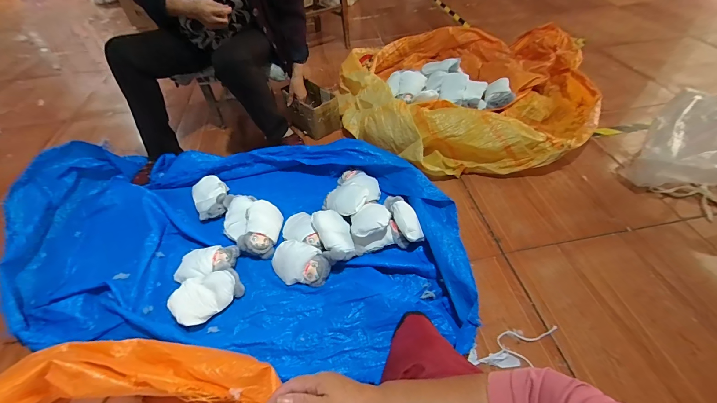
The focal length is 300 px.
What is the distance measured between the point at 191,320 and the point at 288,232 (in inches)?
14.10

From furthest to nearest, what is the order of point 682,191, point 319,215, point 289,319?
point 682,191 > point 319,215 > point 289,319

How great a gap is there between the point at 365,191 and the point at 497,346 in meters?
0.558

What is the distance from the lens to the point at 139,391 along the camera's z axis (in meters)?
0.582

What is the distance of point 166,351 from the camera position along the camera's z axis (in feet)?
2.060

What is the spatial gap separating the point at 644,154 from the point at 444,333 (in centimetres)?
91.7

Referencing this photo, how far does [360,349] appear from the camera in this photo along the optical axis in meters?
0.753

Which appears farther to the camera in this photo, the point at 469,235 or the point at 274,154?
the point at 274,154

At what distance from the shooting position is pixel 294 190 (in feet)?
3.742

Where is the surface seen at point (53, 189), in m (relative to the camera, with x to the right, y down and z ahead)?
(-1.060, -0.042, 1.049)

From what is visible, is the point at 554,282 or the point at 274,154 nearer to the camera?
the point at 554,282

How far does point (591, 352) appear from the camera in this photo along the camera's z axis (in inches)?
29.29

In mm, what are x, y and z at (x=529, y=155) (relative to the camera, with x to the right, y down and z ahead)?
(607, -163, 1069)

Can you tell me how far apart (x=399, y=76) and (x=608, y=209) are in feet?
3.136

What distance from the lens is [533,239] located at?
0.976m

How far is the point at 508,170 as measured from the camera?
1103mm

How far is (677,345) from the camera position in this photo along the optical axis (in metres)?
0.753

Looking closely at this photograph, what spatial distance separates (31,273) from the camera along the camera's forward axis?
0.917m

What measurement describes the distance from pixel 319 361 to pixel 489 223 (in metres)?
0.678

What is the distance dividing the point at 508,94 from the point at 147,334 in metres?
1.420

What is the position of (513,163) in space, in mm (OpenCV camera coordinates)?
(559, -136, 1088)

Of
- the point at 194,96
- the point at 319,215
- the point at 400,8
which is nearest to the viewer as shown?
the point at 319,215

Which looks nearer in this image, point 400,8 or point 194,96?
point 194,96
